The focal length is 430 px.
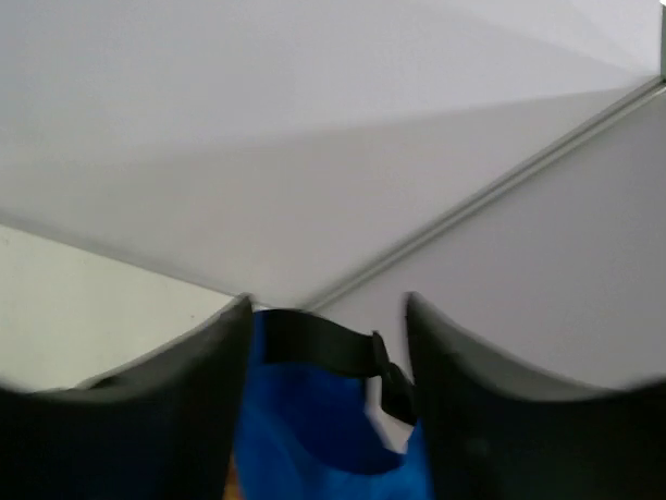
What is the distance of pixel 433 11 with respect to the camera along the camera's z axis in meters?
0.553

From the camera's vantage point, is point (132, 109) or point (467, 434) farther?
point (132, 109)

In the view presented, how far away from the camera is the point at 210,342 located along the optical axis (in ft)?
0.324

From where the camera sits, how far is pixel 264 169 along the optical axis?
2.263ft

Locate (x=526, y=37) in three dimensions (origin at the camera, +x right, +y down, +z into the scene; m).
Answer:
(0.290, -0.318, 0.633)

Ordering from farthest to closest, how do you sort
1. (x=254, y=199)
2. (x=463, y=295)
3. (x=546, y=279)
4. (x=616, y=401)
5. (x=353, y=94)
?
(x=463, y=295), (x=546, y=279), (x=254, y=199), (x=353, y=94), (x=616, y=401)

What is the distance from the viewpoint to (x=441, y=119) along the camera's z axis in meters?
0.719

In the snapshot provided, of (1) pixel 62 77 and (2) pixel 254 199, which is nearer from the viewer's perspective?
(1) pixel 62 77

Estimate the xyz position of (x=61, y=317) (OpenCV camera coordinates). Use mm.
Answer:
(-390, 97, 605)

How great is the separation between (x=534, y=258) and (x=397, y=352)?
352 mm

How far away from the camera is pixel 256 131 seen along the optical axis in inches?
24.48

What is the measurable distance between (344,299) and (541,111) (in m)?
0.600

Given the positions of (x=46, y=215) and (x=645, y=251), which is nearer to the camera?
(x=46, y=215)

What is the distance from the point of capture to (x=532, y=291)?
2.747ft

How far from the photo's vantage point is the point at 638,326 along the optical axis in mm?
724

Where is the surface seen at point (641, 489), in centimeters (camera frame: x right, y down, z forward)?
(2.7, 2.1, 3.6)

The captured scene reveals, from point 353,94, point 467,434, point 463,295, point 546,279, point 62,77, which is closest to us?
point 467,434

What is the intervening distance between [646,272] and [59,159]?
0.949 meters

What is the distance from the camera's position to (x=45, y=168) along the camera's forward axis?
1.859 feet

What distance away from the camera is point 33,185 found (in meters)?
0.583

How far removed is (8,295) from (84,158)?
0.209 m

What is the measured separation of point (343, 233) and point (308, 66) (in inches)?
15.94

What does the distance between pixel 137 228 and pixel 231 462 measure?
686 millimetres
